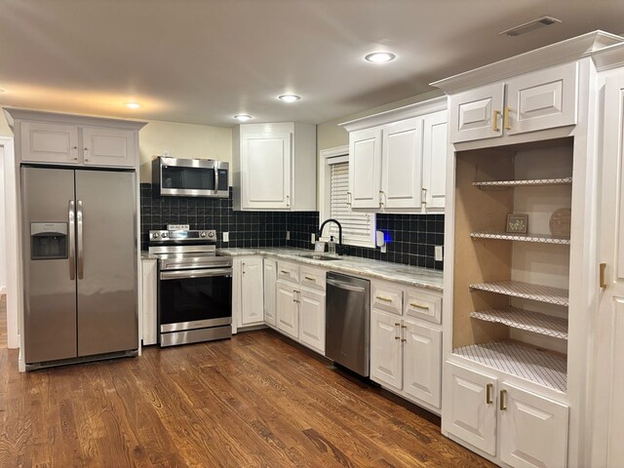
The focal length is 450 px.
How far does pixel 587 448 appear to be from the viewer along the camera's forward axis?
2070 millimetres

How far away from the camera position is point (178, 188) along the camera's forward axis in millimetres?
4836

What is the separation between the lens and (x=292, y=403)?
3281 mm

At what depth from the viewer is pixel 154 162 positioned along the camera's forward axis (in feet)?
16.2

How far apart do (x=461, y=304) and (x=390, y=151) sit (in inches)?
54.0

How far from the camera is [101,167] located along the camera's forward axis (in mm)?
4098

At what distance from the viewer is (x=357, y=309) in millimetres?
3559

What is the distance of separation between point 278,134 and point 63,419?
3.43 meters

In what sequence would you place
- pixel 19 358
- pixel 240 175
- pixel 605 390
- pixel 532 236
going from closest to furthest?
pixel 605 390
pixel 532 236
pixel 19 358
pixel 240 175

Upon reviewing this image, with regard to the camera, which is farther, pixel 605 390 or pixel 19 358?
pixel 19 358

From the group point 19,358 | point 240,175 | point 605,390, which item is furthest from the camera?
point 240,175

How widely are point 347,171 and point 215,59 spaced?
216 centimetres

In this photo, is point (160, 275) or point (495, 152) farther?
point (160, 275)

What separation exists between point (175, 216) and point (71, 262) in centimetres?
144

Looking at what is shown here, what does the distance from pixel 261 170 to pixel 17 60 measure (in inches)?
102

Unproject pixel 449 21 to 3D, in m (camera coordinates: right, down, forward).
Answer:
(0.72, -1.11, 2.36)

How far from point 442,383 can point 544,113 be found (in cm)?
168

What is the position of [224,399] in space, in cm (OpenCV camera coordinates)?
(-65, 122, 334)

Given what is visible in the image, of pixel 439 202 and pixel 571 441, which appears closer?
pixel 571 441

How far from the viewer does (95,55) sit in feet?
9.57

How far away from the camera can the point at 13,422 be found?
2961mm

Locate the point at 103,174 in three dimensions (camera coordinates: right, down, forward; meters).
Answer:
(-1.88, -0.54, 4.07)

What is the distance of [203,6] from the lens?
7.22 feet
